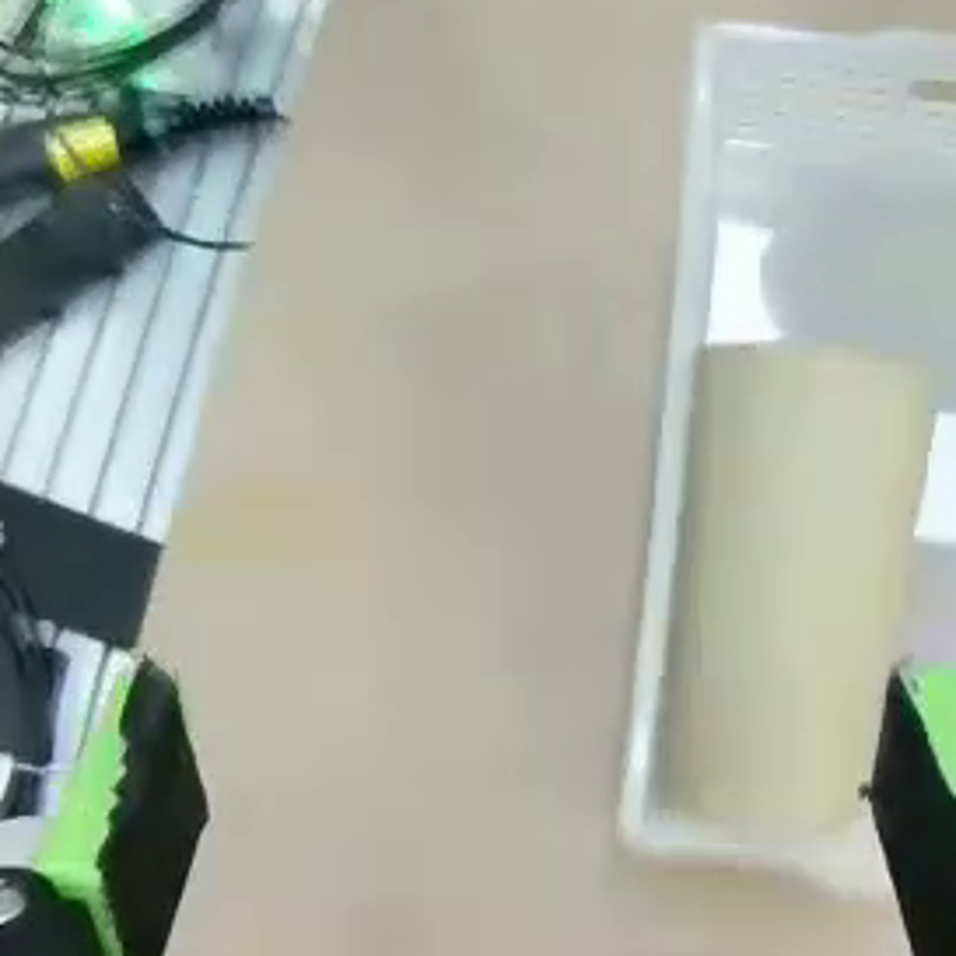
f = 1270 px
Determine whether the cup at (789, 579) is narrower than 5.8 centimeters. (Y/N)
N.
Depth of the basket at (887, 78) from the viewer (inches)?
17.6 inches.
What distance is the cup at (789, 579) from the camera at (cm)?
38.9 centimeters.
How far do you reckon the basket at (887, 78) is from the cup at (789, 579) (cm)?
18.6 centimeters.
